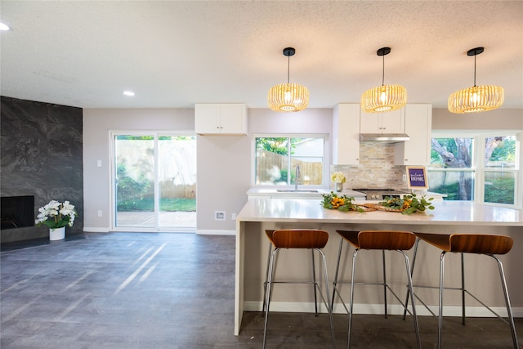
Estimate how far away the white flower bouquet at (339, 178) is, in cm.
375.8
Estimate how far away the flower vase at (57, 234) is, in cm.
380.9
